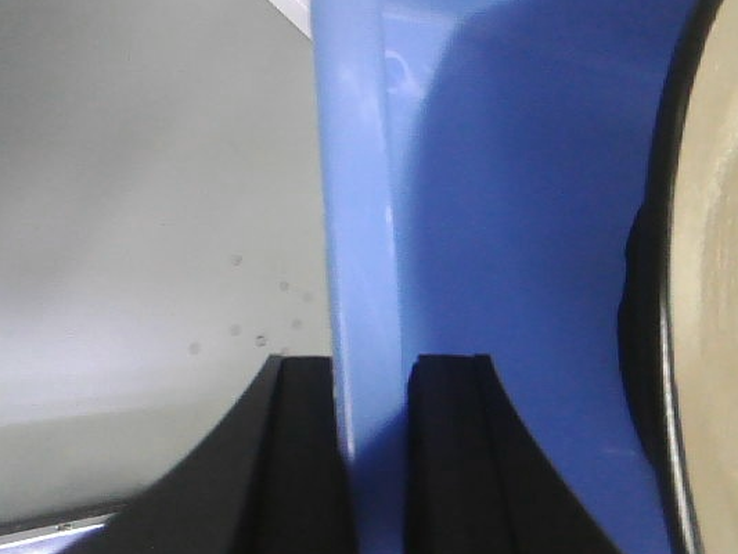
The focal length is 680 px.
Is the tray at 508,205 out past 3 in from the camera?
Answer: Yes
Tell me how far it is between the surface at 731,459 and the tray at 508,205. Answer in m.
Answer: Best guess: 0.077 m.
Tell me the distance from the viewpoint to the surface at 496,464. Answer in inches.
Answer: 3.2 in from the camera.
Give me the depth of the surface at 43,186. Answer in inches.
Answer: Somewhere near 37.9 in.
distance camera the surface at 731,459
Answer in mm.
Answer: Roughly 157 mm from the viewpoint.
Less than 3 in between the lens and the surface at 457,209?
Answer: No
